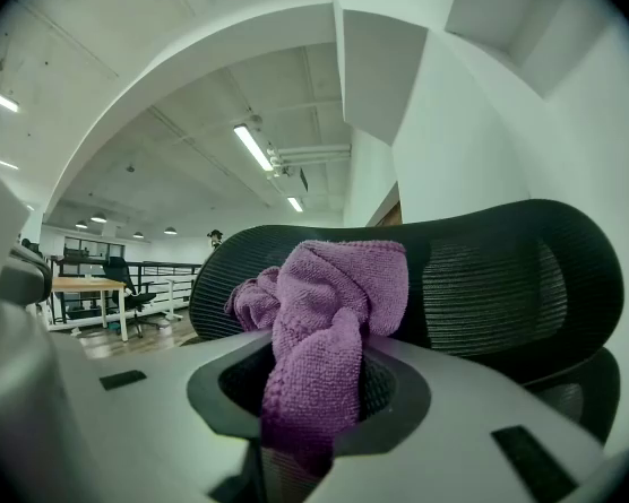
Of the two, the purple cloth at (327, 301) and the surface at (225, 175), which is closest to the camera? -> the purple cloth at (327, 301)
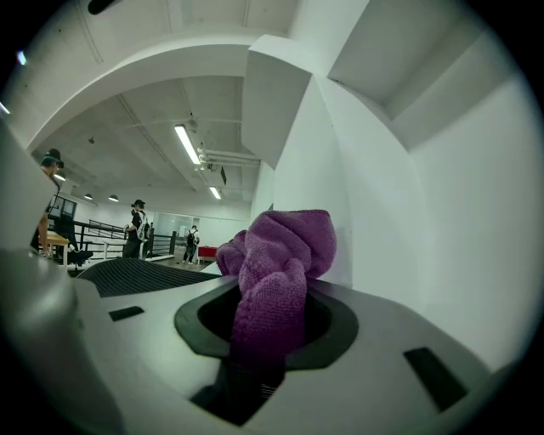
Of the two, the surface at (328, 312) and the cloth at (280, 254), which is closest to the camera? -> the surface at (328, 312)
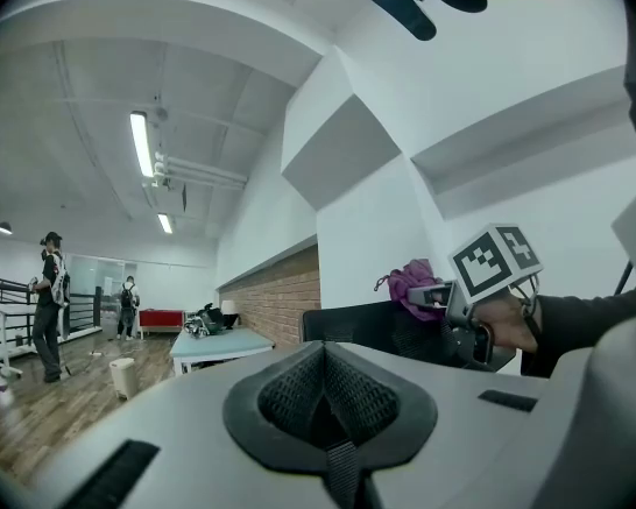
Of the two, the cloth at (415, 278) and the surface at (212, 336), which is closest to the camera? -> the cloth at (415, 278)
